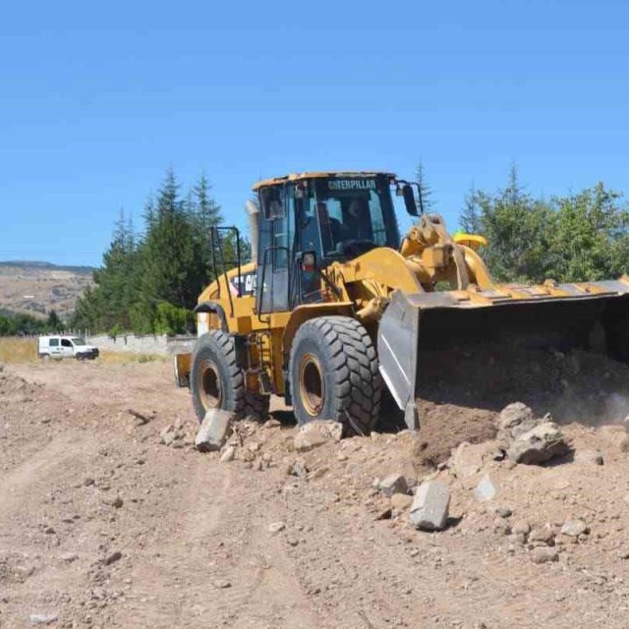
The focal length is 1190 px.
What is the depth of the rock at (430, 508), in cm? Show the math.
Opposite edges: (430, 479), (430, 531)
True size: about 35.7 cm
Size in pixels = 531 - 479 = 52 px
Distance from the camera = focal length * true size / size in pixels = 1190 * 35.7 / 52 = 817.0 cm
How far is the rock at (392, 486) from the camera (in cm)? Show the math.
Opposite edges: (373, 486), (409, 483)
True size: about 27.2 cm
Size in pixels = sqrt((409 - 373)^2 + (486 - 483)^2) = 36 px
Distance from the camera = focal length * true size / size in pixels = 1190 * 27.2 / 36 = 899.1 cm
